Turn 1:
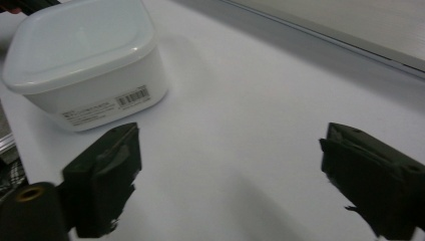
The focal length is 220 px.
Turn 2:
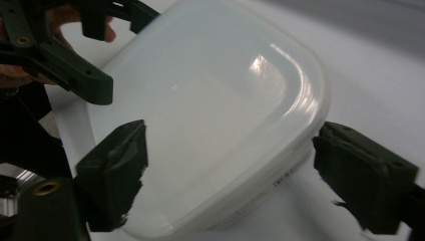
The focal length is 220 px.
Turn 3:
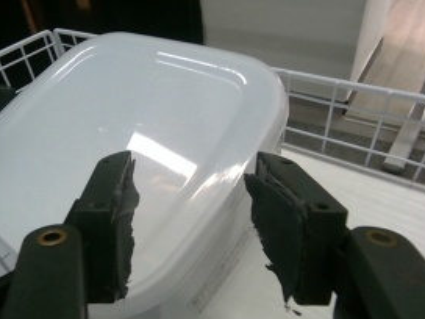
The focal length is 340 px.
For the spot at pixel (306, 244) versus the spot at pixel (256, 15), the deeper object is the spot at pixel (256, 15).
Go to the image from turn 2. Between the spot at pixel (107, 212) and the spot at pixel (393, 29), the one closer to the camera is the spot at pixel (107, 212).
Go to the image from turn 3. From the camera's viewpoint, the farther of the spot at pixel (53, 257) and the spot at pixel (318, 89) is the spot at pixel (318, 89).
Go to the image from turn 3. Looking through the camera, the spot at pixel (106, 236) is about 7.1 cm away.
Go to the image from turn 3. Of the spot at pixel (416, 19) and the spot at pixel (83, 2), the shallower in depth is the spot at pixel (83, 2).
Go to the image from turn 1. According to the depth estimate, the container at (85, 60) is 14.9 cm from the camera.
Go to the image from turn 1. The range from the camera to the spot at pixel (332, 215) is 13.7 cm.
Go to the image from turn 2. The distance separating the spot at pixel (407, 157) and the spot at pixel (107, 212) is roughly 15.9 cm.
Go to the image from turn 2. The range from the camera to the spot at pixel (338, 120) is 15.0 cm.
